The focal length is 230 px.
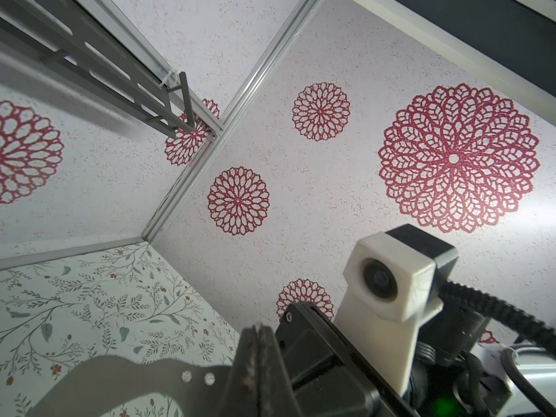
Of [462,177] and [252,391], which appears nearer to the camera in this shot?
[252,391]

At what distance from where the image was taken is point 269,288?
29.20 inches

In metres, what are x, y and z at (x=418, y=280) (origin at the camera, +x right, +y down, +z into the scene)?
(0.063, 0.031, 0.113)

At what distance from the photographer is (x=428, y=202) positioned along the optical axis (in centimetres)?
69.0

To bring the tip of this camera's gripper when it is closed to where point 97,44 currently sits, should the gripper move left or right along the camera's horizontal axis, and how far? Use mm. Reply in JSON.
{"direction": "left", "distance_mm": 218}

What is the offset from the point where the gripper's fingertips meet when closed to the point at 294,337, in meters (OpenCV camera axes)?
(0.021, 0.035, 0.073)

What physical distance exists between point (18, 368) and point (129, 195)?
39.3cm

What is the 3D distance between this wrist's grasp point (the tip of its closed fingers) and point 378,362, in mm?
96

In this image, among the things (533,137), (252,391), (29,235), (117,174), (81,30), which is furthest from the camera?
(533,137)

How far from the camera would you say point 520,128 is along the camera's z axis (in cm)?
66.7

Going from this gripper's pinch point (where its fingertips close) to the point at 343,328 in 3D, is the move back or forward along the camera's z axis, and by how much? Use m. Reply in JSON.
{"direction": "forward", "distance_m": 0.073}

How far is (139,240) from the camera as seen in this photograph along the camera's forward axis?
0.71 metres

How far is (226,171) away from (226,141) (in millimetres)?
94

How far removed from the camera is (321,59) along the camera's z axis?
0.72m

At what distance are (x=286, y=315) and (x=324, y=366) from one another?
44mm

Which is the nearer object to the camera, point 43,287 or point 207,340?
point 43,287

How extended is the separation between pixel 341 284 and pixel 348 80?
0.57m

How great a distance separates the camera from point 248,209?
749 millimetres

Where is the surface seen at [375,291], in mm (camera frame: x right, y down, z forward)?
(50, 41, 128)

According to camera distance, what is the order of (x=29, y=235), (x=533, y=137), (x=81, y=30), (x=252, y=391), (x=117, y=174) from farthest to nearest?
(x=533, y=137)
(x=117, y=174)
(x=29, y=235)
(x=81, y=30)
(x=252, y=391)

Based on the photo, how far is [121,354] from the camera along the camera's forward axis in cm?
38.5

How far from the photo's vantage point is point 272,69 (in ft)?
2.40

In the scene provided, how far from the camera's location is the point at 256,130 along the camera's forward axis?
0.74 metres

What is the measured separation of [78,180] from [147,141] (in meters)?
0.16

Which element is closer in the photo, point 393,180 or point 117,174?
point 117,174

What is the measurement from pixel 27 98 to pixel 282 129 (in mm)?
578

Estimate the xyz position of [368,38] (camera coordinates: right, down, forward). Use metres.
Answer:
(0.261, -0.466, 0.705)
